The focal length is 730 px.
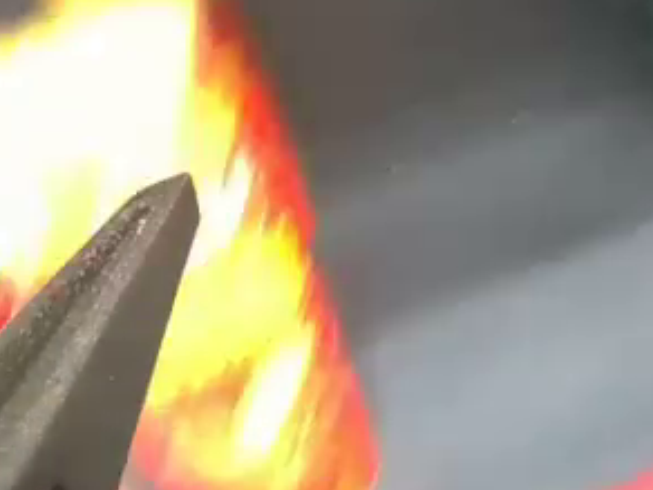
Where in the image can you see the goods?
(209, 305)

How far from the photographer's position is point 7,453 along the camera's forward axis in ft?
0.244

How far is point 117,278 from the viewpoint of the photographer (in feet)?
0.321

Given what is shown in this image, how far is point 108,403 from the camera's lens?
3.62 inches

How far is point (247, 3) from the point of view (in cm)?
24.2

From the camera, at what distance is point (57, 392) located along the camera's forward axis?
3.19 inches

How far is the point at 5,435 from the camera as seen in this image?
7.6 cm
